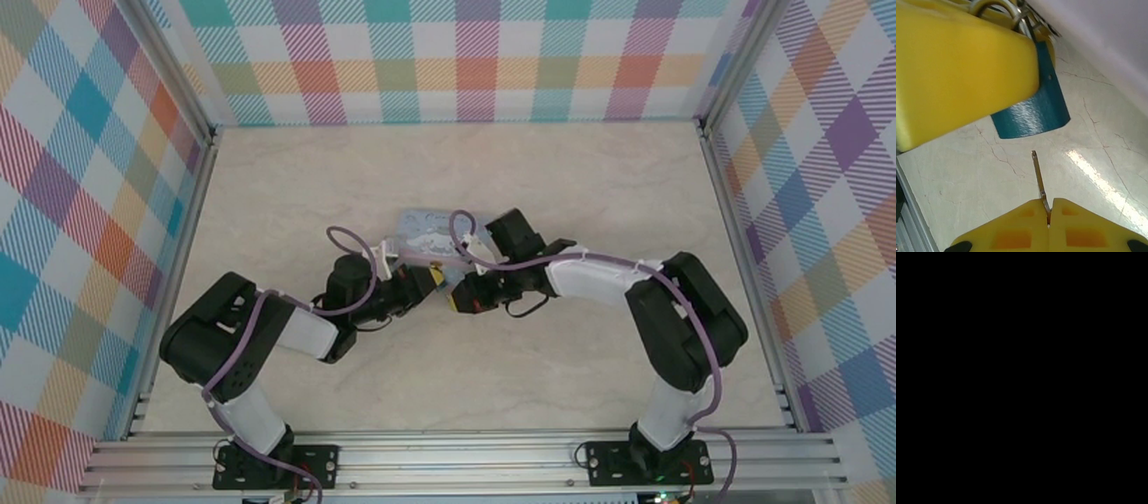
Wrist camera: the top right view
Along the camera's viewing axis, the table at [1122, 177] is 5 in out.
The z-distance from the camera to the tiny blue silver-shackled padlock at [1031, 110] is 3 in.
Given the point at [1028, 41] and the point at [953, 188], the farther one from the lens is the point at [953, 188].
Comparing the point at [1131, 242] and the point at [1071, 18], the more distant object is the point at [1071, 18].
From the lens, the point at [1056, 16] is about 6 in away.
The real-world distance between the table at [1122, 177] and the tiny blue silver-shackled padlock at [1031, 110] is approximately 3 in.
